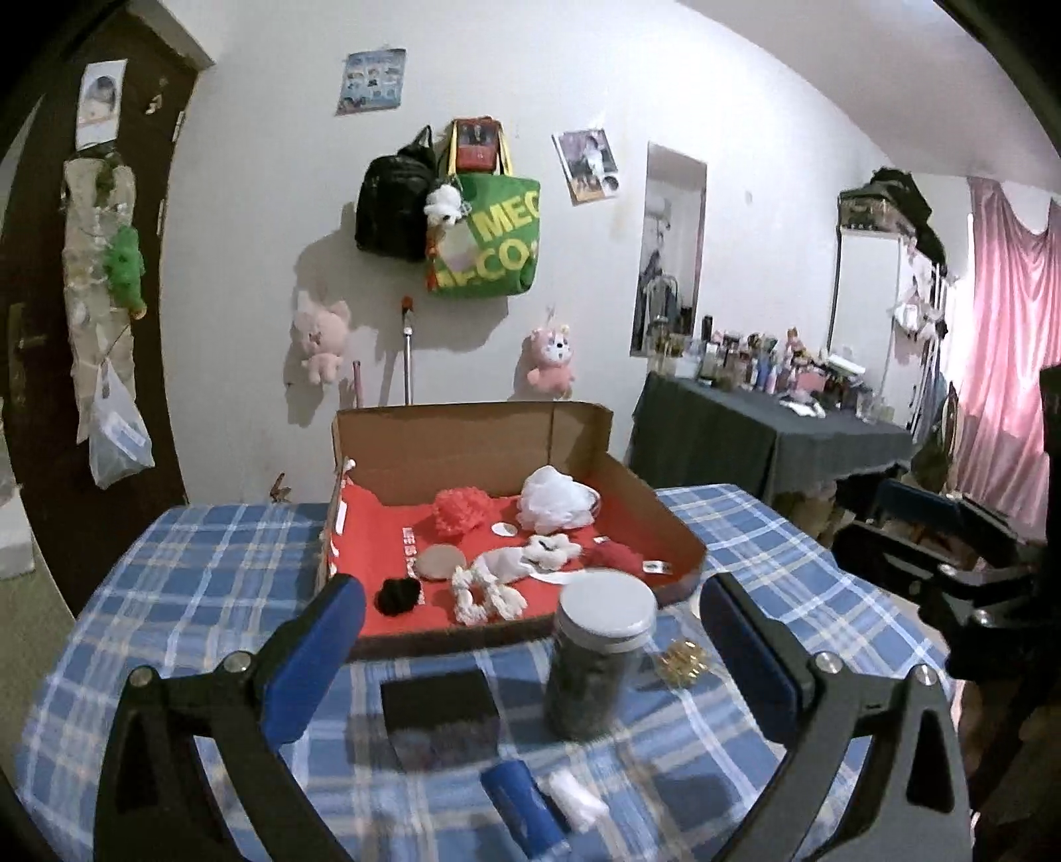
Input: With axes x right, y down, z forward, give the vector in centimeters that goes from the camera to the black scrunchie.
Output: -12.0, 12.2, 34.2
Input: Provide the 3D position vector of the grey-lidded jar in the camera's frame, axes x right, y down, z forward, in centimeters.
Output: 3.5, 11.0, 20.7
